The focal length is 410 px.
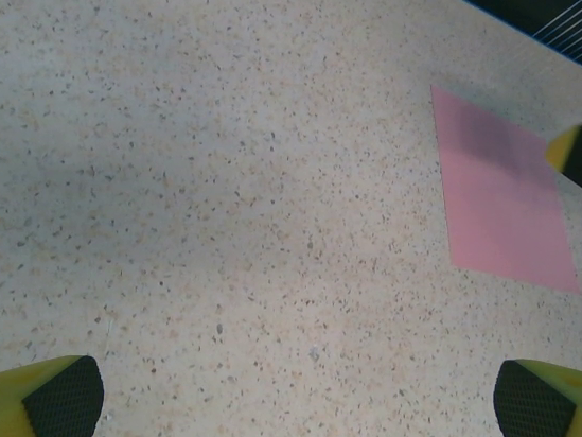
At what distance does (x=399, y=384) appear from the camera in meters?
0.280

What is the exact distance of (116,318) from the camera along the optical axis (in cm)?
21.0

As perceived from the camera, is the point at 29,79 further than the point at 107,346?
Yes

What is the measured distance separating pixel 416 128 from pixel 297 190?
15.7 centimetres

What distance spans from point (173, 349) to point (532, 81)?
558 millimetres

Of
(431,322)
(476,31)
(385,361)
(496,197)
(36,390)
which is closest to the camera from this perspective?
(36,390)

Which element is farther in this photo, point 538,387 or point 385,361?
point 385,361

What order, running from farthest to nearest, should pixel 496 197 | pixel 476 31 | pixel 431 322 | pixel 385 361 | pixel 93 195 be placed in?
pixel 476 31 → pixel 496 197 → pixel 431 322 → pixel 385 361 → pixel 93 195

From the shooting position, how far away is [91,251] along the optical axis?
0.215 meters

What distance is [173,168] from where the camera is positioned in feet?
0.832

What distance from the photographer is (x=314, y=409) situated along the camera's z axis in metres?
0.244

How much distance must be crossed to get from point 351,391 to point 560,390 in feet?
0.677

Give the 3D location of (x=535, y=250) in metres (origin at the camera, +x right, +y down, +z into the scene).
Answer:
(0.248, 0.033, 0.413)

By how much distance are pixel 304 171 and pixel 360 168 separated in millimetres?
55

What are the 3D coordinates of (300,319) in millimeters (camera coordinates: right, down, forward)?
(6, 64, 260)

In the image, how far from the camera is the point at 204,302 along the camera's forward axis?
0.770ft

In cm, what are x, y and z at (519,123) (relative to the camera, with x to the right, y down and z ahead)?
(27.0, -11.2, 48.5)

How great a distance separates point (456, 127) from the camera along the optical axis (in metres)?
0.417

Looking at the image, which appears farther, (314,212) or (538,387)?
(314,212)

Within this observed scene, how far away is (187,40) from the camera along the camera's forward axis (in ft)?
0.956

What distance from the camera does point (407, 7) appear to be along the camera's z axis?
44.9cm

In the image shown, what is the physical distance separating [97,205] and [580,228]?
50.7cm

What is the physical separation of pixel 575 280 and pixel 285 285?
1.143 ft
